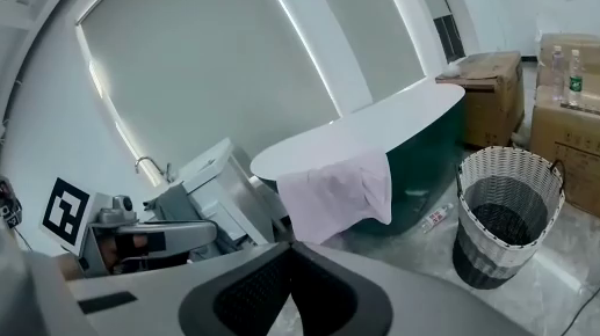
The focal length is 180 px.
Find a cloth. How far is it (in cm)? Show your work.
Location: (339, 192)
Opposite edges: (288, 212), (391, 183)
Size in the image = √((391 - 288)² + (212 - 183)²) = 107 px
Real size ≈ 31.9 cm
Distance from the camera = focal length · real size / size in the image = 180 · 31.9 / 107 = 53.7 cm
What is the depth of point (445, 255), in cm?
59.0
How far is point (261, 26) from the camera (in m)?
1.052
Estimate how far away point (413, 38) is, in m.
1.218
